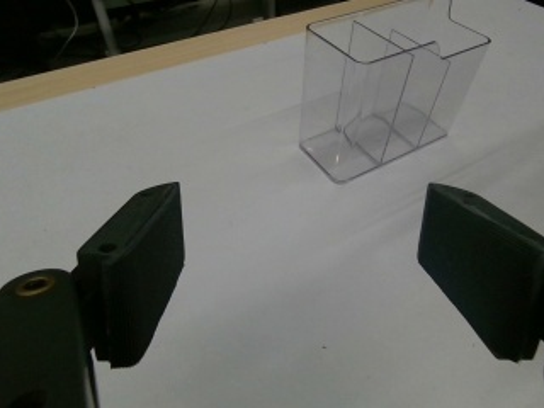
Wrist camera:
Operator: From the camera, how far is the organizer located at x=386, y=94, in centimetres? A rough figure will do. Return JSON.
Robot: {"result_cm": 24}
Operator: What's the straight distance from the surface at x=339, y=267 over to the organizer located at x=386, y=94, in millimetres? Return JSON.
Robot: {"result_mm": 117}
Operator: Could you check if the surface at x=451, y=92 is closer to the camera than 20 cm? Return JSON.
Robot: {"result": false}
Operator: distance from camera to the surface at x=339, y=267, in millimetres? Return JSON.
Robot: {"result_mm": 241}
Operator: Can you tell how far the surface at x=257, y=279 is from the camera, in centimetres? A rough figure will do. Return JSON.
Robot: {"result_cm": 24}
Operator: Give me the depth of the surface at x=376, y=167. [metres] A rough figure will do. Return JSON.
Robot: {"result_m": 0.30}
